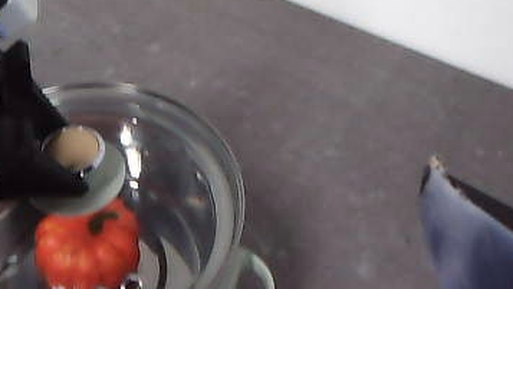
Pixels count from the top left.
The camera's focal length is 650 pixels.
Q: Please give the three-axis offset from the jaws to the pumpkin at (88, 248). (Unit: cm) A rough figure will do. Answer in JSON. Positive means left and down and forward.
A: {"left_cm": 8, "down_cm": 24, "forward_cm": 29}
